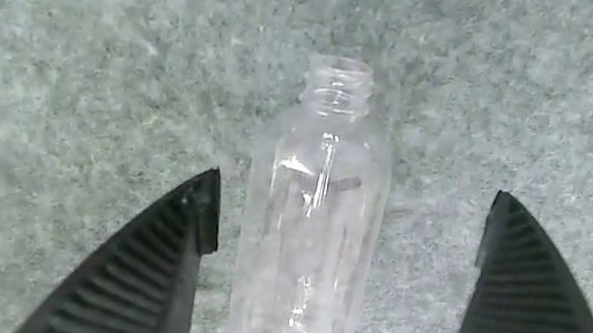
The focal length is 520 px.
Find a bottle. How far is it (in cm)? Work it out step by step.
Position in the image: (318, 185)
Endpoints: (244, 213), (377, 235)
Size in pixels = sqrt((377 - 244)^2 + (235 - 213)^2) = 135 px
Physical size: about 5.0 cm
Distance = focal length * physical size / size in pixels = 520 * 5.0 / 135 = 19.3 cm
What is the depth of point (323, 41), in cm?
16.6
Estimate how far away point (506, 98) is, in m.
0.178
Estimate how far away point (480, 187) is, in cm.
18.9
